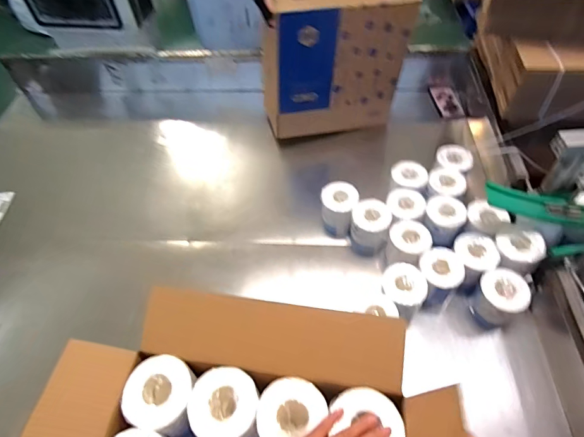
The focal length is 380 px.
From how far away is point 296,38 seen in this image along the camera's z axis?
3.453 ft

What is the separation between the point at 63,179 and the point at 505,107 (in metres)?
1.573

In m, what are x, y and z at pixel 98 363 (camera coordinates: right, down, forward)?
(-0.278, 0.208, 0.546)

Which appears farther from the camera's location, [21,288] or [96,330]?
[21,288]

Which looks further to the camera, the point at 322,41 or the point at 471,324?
the point at 322,41

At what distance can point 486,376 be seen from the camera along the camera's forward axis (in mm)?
851

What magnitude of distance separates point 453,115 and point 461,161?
37.9 cm

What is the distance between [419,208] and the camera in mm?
998

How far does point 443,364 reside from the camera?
893 millimetres

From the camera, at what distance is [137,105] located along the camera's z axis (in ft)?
5.667

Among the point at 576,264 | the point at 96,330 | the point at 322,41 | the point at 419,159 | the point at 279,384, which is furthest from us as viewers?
the point at 419,159

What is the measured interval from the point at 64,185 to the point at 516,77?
158.9cm

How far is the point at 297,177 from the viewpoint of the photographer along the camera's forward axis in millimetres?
1378

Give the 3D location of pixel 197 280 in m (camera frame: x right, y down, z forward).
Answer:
(-0.268, 0.174, 1.075)

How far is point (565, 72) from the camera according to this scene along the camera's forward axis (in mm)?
920

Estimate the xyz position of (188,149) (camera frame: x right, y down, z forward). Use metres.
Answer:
(-0.420, -0.279, 1.533)

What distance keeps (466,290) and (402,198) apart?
0.931 ft

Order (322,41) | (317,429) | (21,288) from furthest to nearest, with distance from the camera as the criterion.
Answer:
(21,288)
(322,41)
(317,429)

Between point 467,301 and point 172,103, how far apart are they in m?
1.452

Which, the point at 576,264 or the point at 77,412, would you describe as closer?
the point at 77,412

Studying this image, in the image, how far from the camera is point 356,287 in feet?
3.447

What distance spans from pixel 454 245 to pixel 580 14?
0.626 m

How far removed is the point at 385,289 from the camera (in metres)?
0.877
